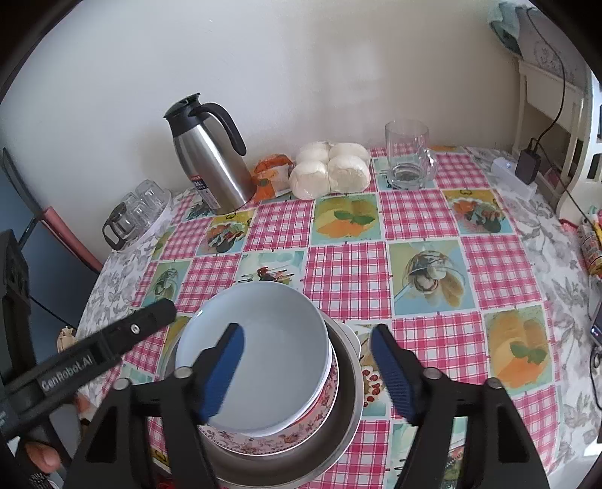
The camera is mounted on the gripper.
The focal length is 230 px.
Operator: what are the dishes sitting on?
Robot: They're on a table covered with a patchwork-print cloth of checks and food pictures.
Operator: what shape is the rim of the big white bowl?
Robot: Its rim is round.
Operator: does the floral plate located at (301,433) exceed 28 cm in distance from the camera
True or false?
Robot: False
Operator: How far is the metal pan located at (346,406) from the surface at (486,203)? Use a full sentence.
Robot: The distance separating the metal pan located at (346,406) and the surface at (486,203) is roughly 40.5 cm.
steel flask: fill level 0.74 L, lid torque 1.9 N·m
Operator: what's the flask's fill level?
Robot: 0.74 L
Operator: what is distance of the surface at (486,203) to the camera
Use a full sentence.
Robot: In this image, the depth of the surface at (486,203) is roughly 31.7 cm.
Operator: Of the two, the white bowl located at (252,357) and the metal pan located at (346,406), which one is farther back? Use a full sentence.
Robot: Of the white bowl located at (252,357) and the metal pan located at (346,406), the more distant from the viewpoint is the metal pan.
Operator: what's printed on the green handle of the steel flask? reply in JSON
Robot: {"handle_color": "black", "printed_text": null, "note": "the flask's handle is black, not green, and no text is visible on it"}
